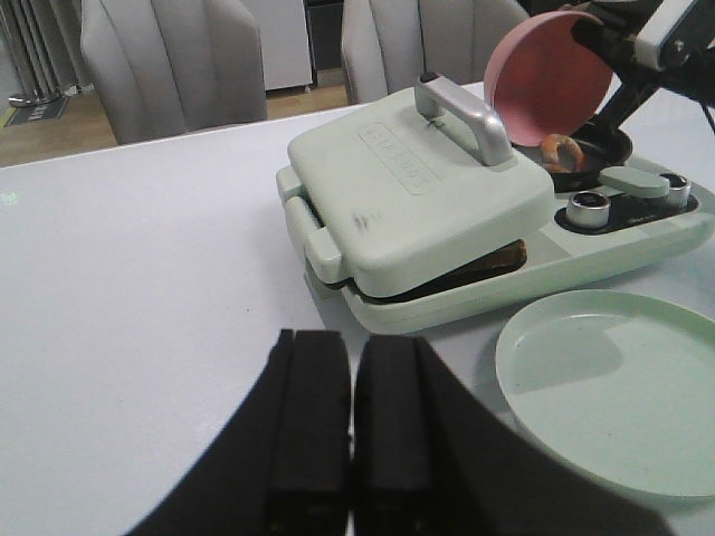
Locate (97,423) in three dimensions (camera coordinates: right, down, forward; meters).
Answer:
(-0.189, 0.131, 0.401)

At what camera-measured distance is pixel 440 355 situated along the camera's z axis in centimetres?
42.7

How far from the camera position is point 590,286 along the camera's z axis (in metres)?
0.483

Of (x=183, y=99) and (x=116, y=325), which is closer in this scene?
(x=116, y=325)

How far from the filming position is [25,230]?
2.130 ft

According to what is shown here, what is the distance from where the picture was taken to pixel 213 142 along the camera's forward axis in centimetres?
84.0

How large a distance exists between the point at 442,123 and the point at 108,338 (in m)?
0.351

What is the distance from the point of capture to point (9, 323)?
507mm

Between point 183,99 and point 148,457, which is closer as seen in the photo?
point 148,457

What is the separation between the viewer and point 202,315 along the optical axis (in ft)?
1.630

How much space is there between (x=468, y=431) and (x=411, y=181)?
0.373 metres

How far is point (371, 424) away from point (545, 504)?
30 millimetres

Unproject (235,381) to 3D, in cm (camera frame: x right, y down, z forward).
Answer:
(-9.6, 10.7, 42.8)

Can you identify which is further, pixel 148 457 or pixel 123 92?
pixel 123 92

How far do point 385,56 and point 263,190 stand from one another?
0.782m

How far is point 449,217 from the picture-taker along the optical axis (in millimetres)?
395

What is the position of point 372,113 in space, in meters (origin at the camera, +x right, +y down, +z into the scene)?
(0.014, -0.131, 0.554)

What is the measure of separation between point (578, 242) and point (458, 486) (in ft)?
1.366

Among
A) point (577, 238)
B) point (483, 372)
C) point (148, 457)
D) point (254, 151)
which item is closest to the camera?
point (148, 457)

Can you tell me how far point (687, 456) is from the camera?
34.1cm

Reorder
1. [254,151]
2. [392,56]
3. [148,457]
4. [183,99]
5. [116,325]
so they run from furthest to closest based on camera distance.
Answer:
[183,99]
[392,56]
[254,151]
[116,325]
[148,457]

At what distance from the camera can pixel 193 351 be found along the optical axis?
459 millimetres

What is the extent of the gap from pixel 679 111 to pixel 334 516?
0.907 metres
